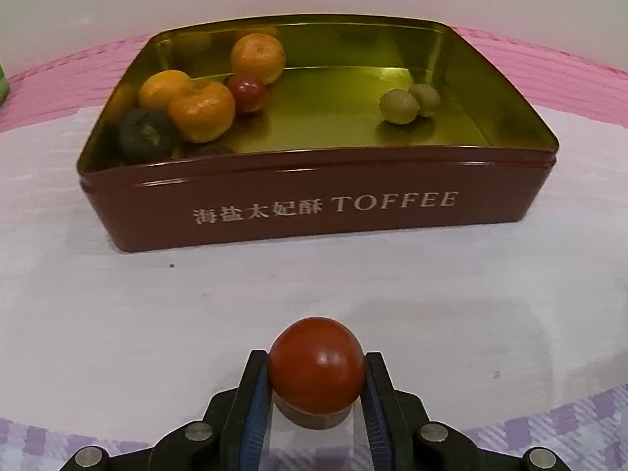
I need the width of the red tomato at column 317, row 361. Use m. about 0.029m
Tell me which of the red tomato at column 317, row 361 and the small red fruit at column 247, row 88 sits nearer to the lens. the red tomato
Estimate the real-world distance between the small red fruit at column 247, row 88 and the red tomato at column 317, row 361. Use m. about 0.187m
